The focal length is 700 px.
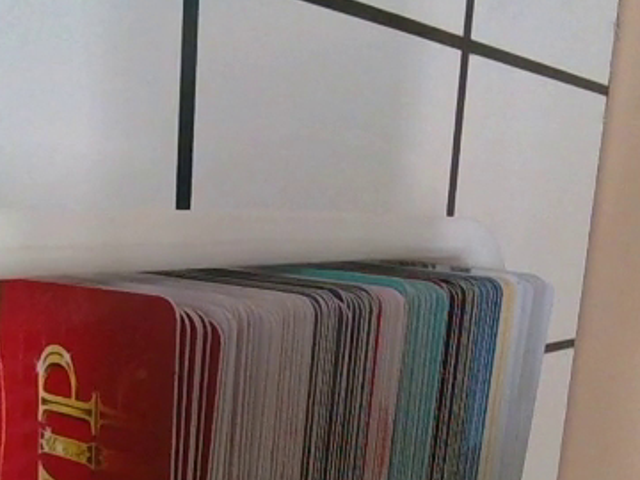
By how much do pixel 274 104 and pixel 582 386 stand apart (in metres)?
0.213

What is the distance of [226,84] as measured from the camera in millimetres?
158

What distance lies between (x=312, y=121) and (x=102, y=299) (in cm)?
10.2

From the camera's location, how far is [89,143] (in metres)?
0.134

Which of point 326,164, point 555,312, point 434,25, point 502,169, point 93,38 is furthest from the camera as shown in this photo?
point 555,312

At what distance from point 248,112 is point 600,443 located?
0.244 metres

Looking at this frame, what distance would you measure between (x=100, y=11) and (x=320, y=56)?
6.0cm

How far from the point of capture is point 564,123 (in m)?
0.271

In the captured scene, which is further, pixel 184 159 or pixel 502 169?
pixel 502 169

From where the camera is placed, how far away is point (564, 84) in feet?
0.882

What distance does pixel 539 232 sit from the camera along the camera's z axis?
10.50 inches

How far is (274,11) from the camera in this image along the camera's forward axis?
166mm

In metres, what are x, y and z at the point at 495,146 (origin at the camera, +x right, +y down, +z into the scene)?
(0.056, -0.030, 0.239)

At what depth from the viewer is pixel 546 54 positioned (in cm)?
25.7

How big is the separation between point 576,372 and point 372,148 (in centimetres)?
16.9

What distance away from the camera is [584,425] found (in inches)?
12.49

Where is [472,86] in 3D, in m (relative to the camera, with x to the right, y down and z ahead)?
(0.046, -0.046, 0.226)

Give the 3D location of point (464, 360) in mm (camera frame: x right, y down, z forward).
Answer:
(26, 22, 128)

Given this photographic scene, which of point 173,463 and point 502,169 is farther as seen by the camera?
point 502,169

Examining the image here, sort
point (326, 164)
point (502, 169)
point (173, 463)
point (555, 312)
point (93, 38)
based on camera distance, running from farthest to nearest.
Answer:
point (555, 312) > point (502, 169) > point (326, 164) > point (93, 38) > point (173, 463)

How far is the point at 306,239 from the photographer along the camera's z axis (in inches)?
6.62

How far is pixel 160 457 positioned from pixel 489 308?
0.074 m
